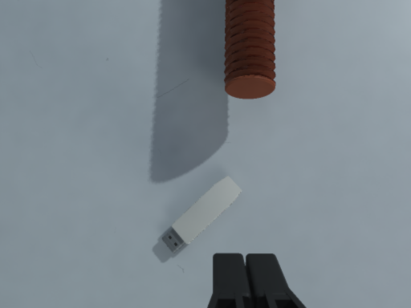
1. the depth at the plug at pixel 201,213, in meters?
0.117 meters
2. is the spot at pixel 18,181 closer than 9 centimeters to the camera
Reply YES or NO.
NO
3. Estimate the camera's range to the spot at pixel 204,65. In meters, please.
0.134 meters
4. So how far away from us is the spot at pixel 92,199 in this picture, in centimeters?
13.0 centimeters
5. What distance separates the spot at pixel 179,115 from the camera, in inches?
5.2 inches
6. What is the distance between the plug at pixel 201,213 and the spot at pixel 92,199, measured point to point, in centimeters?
5.2 centimeters
